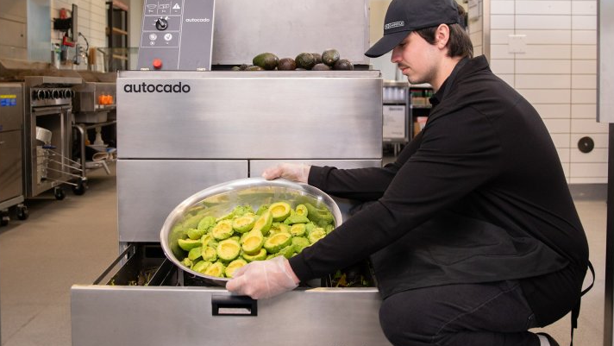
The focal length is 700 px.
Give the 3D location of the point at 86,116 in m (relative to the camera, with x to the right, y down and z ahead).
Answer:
(-2.03, -0.52, 6.45)

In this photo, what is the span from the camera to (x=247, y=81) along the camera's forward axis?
2195 millimetres

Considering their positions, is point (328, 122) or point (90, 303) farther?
point (328, 122)

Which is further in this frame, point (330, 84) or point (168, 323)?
point (330, 84)

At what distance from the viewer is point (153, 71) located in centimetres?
226

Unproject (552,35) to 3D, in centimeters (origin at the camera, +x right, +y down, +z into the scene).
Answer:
(197, -110, 563)

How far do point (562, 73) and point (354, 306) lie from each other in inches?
180

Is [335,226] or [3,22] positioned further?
[3,22]

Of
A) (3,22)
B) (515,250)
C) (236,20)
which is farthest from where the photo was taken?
(3,22)

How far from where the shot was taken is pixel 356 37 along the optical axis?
9.49ft

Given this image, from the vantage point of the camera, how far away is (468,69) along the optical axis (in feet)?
5.59

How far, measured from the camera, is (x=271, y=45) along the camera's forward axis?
291 cm

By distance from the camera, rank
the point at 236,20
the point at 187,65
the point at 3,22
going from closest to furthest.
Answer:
1. the point at 187,65
2. the point at 236,20
3. the point at 3,22

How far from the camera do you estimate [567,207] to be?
1.66 metres

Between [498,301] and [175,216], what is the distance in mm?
922

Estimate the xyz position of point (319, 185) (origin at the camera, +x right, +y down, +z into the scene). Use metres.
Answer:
(0.04, 0.04, 2.13)

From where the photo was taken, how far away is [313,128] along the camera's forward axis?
2210mm

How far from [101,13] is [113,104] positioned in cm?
429

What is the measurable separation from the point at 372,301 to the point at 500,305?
0.30m

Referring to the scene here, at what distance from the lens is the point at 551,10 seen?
5.60 m

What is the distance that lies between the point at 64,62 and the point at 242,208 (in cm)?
731

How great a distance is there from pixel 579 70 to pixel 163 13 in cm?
420

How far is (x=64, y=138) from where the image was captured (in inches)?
222
